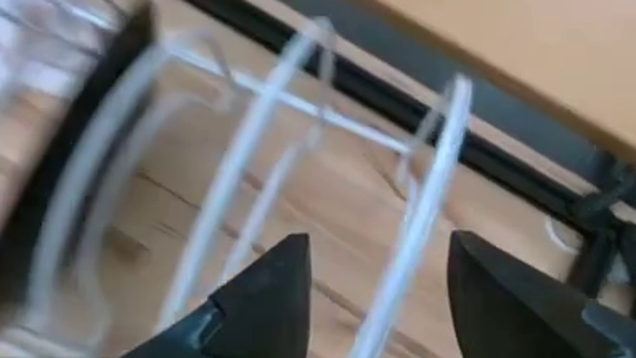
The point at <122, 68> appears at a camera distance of 265 mm.
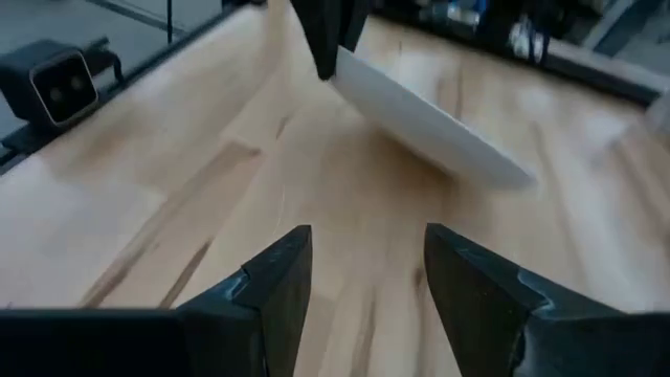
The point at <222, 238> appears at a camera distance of 219 mm.
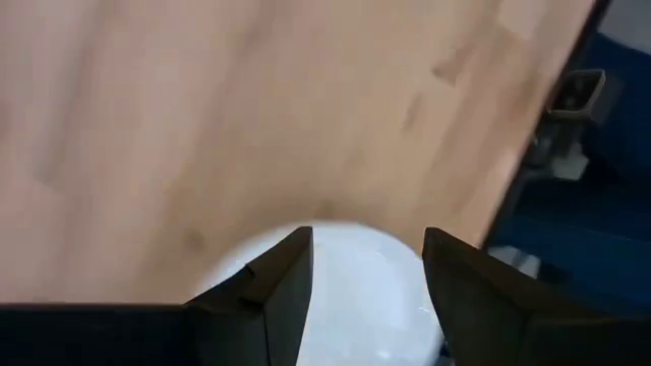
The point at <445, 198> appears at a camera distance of 359 mm.
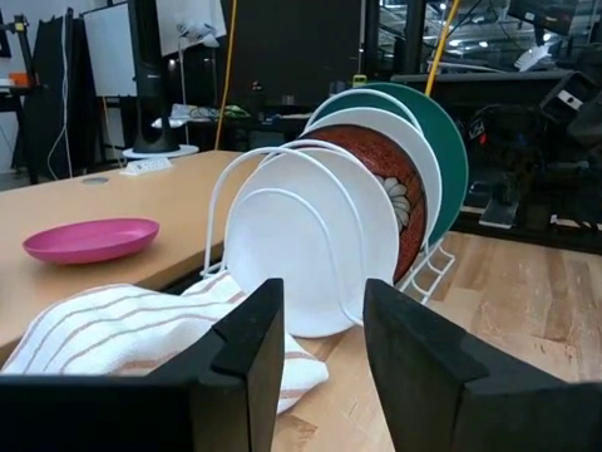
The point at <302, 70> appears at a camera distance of 2554 mm.
